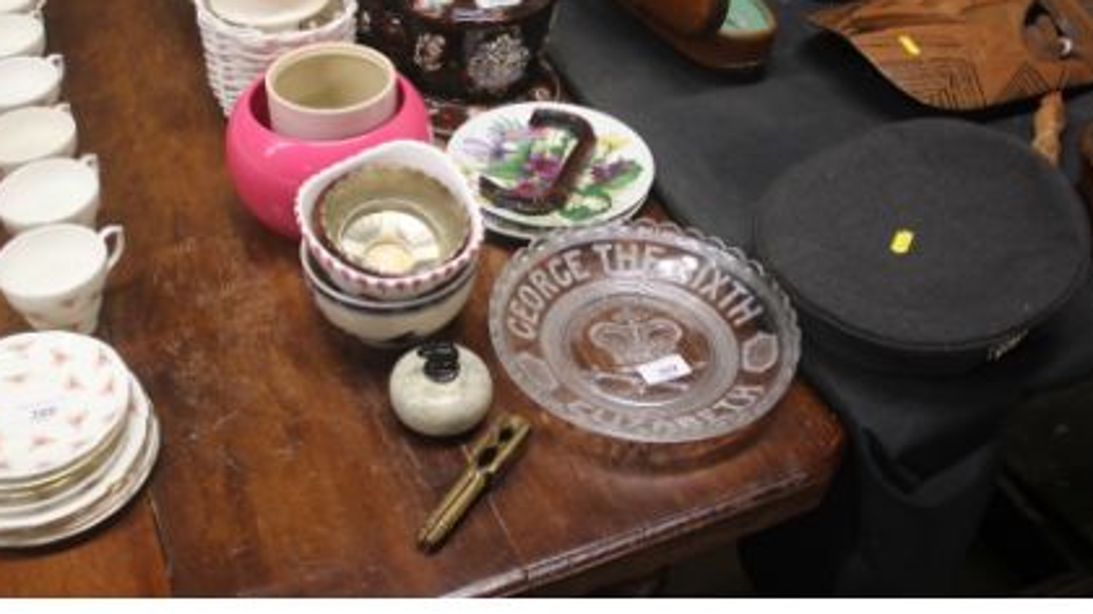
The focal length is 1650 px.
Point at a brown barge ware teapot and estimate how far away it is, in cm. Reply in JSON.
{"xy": [461, 16], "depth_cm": 148.7}
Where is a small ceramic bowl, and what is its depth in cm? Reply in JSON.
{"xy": [300, 160], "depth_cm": 135.7}
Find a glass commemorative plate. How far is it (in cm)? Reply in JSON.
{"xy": [644, 331], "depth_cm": 135.6}
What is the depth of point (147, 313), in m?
1.354
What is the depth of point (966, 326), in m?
1.264
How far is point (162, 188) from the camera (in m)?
1.482
